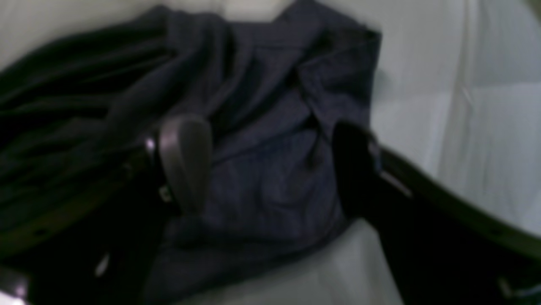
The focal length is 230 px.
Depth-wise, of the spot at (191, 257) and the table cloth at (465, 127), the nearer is the spot at (191, 257).
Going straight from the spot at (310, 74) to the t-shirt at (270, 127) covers 5.9 cm.
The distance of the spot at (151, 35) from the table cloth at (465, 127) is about 30.8 cm.
